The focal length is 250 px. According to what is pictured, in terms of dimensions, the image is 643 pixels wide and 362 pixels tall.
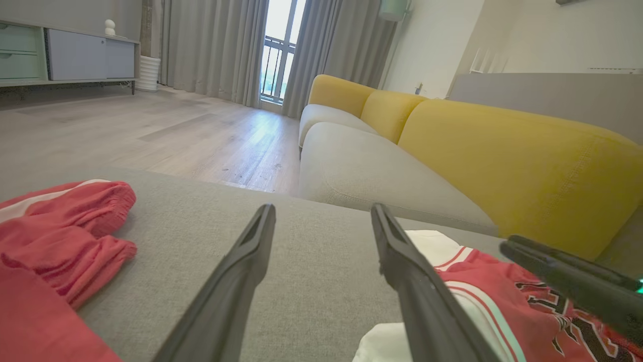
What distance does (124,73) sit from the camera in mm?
2126

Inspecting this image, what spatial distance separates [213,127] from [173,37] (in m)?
1.989

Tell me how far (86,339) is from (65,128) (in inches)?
68.72

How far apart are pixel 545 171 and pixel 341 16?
10.825ft

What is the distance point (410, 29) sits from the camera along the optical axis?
270.7 cm

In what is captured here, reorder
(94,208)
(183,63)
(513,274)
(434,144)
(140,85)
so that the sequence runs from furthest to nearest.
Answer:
(183,63)
(140,85)
(434,144)
(513,274)
(94,208)

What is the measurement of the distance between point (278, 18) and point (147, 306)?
387.8 centimetres

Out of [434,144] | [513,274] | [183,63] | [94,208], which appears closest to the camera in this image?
[94,208]

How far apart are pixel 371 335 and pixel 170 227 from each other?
243 millimetres

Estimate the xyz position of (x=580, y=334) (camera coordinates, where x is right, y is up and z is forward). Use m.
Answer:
(0.291, -0.160, 0.255)

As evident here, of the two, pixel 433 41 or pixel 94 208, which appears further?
pixel 433 41

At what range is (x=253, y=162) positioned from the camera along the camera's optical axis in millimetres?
1559

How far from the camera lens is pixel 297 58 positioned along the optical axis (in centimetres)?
326.6

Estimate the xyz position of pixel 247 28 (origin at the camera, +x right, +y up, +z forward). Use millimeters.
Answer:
(-945, 2083, 3079)

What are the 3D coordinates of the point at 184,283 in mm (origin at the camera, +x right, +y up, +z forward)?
(-122, -82, 216)

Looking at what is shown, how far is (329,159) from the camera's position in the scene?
32.04 inches

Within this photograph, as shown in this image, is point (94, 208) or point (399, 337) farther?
point (94, 208)

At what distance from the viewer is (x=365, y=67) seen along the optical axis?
131.88 inches

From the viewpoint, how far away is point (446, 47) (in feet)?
6.152

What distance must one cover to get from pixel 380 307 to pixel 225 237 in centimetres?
18.6

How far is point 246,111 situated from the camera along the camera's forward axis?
3.041 meters

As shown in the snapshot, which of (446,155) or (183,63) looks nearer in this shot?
(446,155)

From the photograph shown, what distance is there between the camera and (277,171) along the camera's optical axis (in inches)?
60.10
